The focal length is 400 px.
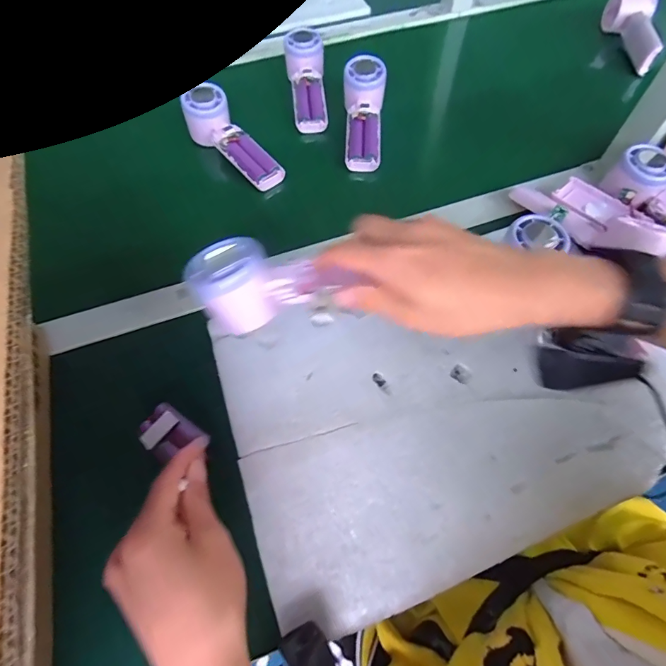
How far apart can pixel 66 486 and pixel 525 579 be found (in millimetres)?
407

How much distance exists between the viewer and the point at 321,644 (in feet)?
0.87

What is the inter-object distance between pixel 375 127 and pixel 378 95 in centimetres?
4.9

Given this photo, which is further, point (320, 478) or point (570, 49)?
point (570, 49)

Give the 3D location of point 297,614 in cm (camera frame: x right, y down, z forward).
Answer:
(-2.6, 20.4, 28.9)

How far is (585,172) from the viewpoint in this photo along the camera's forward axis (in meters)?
0.51

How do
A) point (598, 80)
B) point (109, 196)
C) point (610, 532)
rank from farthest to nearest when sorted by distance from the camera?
point (598, 80) > point (109, 196) > point (610, 532)

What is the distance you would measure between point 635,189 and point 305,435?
43.4 cm

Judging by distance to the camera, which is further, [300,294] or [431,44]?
[431,44]

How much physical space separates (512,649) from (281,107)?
0.67 meters

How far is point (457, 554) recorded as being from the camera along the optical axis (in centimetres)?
30.3

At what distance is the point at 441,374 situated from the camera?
36.9cm

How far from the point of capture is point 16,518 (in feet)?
0.46

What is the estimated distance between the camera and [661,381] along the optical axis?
1.167 ft

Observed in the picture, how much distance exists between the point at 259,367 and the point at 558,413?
26.4 cm

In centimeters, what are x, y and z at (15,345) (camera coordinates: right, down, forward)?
(-13.4, 0.5, 16.8)

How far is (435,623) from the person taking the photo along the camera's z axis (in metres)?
0.39

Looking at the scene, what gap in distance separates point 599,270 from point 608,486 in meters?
0.19

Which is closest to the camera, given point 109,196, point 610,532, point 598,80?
point 610,532

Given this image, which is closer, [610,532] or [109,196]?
[610,532]

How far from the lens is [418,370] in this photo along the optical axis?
0.37m

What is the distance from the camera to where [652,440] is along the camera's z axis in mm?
334

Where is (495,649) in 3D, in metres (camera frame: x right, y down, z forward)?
(0.111, 0.216, 0.273)
